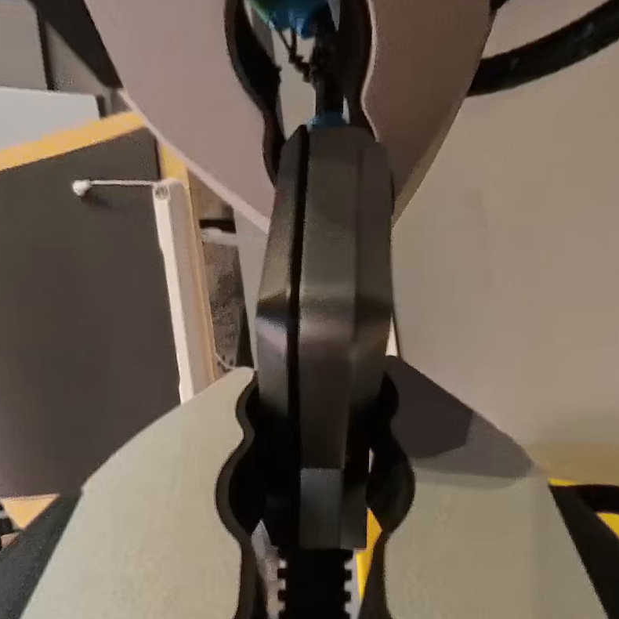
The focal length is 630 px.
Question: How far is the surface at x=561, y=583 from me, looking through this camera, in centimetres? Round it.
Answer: The surface at x=561, y=583 sits about 7 centimetres away.

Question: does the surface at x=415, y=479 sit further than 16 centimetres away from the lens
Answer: Nope

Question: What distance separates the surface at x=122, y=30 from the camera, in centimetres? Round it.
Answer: Its depth is about 11 centimetres.

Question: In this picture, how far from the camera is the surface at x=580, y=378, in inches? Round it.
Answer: It's 15 inches away.

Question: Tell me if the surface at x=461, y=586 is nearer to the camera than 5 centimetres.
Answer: Nope

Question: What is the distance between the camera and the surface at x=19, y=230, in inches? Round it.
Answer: Depth: 23 inches.

